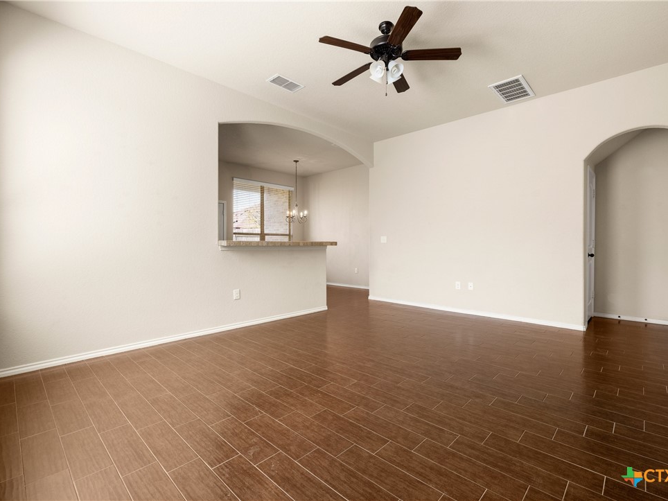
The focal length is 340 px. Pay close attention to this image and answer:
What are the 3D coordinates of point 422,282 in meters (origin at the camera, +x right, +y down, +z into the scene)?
(1.49, 0.53, 5.58)

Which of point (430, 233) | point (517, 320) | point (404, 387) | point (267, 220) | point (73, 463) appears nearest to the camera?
point (73, 463)

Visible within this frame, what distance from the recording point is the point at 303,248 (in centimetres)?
509

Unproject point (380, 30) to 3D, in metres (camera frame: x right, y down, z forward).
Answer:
(0.40, -1.90, 2.89)

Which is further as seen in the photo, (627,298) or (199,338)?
(627,298)

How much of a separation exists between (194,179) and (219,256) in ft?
3.02

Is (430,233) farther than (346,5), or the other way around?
(430,233)

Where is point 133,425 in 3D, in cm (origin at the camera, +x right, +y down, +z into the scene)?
(-116, 101, 200)

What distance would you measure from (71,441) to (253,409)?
0.94 meters

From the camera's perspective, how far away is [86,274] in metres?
3.13

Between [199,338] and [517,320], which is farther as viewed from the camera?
[517,320]

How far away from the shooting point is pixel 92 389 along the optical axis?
8.25 ft

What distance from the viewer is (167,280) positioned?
3643 millimetres

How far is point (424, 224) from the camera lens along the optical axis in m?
5.53

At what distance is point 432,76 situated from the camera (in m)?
3.72

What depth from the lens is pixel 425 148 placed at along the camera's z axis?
18.1 ft

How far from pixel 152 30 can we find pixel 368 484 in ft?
12.6

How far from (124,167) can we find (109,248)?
80 centimetres

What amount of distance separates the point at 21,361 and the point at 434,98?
198 inches

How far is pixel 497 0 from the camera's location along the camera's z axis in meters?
2.56

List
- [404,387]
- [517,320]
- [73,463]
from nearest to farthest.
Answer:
[73,463]
[404,387]
[517,320]

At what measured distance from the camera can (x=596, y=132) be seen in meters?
3.86

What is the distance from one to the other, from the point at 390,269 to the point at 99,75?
472cm
